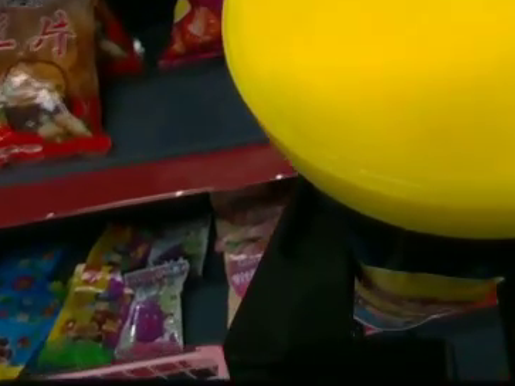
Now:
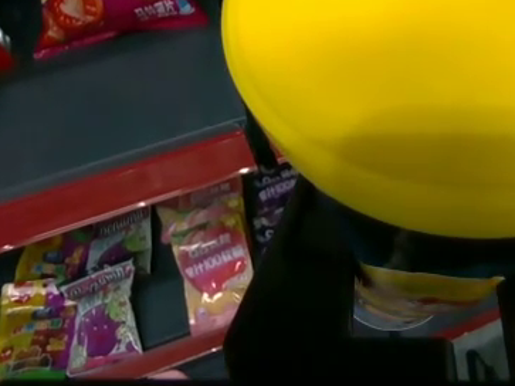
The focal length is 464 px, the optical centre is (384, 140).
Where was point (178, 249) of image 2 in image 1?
[228, 256]
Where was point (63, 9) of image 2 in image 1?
[190, 28]
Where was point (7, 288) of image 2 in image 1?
[79, 269]
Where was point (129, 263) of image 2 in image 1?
[185, 262]
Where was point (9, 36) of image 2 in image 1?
[144, 46]
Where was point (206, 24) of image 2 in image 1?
hidden
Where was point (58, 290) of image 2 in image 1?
[121, 276]
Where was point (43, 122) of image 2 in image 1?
[160, 112]
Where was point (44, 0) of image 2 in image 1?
[176, 21]
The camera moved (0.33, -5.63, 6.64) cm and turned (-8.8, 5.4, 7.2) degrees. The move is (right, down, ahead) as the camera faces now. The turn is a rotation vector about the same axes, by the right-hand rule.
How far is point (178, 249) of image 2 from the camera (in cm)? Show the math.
Same point in image 1: (228, 256)
Lens distortion: small
With the camera's turn undone = (228, 256) rotated by (8.8, -5.4, -7.2) degrees = (195, 207)
Disparity in y = 207 - 249 = -42 px
Pixels from centre = 207 - 140 = 67 px
Depth = (focal length * move down - pixels from centre * move ahead) / disparity = (464 * (-5.63) - 67 * 6.64) / (-42) = (-2612.32 - 444.88) / (-42) = -3057.2 / (-42) = 72.8 cm
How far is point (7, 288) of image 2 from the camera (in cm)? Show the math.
Same point in image 1: (79, 269)
Lens distortion: small
With the camera's turn undone = (79, 269) rotated by (8.8, -5.4, -7.2) degrees = (41, 242)
Disparity in y = 242 - 288 = -46 px
Pixels from centre = 242 - 140 = 102 px
Depth = (focal length * move down - pixels from centre * move ahead) / disparity = (464 * (-5.63) - 102 * 6.64) / (-46) = (-2612.32 - 677.28) / (-46) = -3289.6 / (-46) = 71.5 cm
